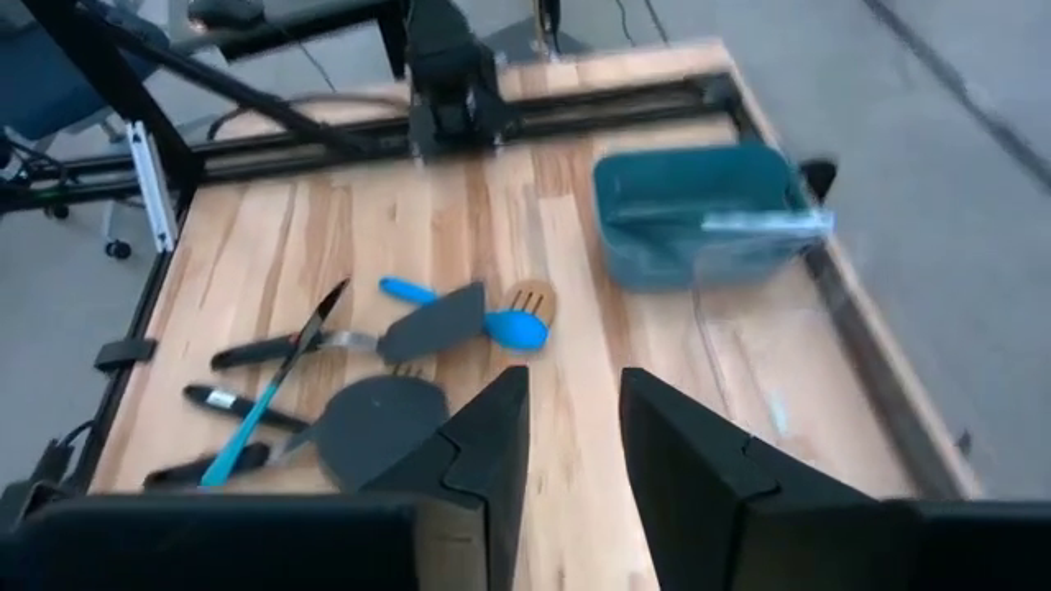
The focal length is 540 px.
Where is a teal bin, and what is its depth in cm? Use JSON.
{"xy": [662, 187], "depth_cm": 60.6}
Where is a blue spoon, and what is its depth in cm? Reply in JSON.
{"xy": [516, 329], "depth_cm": 53.0}
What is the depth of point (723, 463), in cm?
6.5
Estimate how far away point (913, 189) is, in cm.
176.7
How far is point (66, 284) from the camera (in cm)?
179.1
